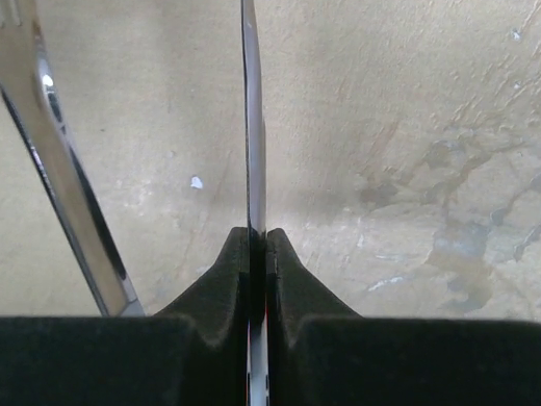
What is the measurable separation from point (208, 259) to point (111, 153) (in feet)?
0.214

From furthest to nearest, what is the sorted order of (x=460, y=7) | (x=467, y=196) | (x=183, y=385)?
(x=467, y=196), (x=460, y=7), (x=183, y=385)

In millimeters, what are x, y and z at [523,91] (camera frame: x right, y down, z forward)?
(104, -46, 183)

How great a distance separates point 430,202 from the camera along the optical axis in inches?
7.88

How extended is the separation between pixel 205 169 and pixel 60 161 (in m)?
0.059

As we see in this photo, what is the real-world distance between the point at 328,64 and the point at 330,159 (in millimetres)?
40

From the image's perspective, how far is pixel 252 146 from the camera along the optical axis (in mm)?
194

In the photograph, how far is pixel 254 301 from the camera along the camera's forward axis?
9.2 cm

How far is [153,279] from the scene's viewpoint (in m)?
0.216

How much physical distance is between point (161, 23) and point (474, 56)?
12.7 cm

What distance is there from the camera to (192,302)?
0.086 m

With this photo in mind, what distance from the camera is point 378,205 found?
0.660 feet

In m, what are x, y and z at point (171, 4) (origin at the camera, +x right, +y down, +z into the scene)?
(-0.040, -0.079, 0.176)

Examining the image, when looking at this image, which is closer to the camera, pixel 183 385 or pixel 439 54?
pixel 183 385

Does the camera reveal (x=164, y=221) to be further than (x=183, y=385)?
Yes

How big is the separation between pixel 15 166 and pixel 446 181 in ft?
0.631

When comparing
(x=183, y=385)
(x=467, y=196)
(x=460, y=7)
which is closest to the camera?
(x=183, y=385)

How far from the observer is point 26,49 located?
17.0 cm

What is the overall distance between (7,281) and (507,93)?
9.61 inches

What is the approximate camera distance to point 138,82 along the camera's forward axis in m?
0.186

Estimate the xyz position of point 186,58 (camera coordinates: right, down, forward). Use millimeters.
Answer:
(-35, -59, 183)

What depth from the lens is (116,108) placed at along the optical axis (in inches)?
7.48
